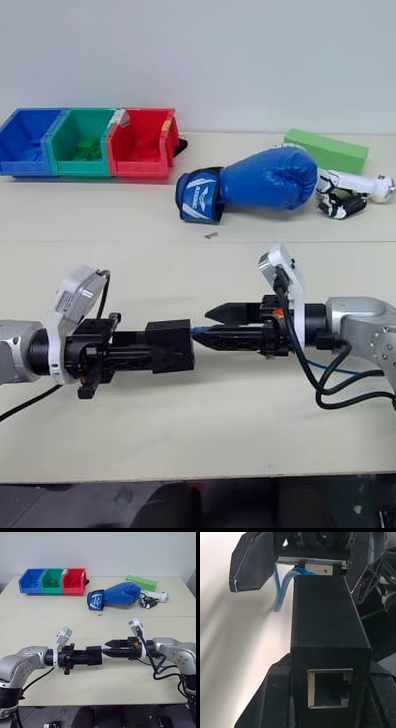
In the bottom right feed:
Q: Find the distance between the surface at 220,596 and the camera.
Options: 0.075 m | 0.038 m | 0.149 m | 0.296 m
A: 0.296 m
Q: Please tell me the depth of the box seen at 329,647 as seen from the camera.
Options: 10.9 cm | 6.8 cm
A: 6.8 cm
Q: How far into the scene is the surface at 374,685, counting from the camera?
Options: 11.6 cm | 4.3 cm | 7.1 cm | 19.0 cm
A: 7.1 cm
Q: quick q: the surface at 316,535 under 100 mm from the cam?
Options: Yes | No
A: No
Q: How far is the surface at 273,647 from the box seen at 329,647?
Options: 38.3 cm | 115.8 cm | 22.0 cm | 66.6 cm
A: 22.0 cm
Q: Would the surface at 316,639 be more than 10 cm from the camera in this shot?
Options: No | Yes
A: No
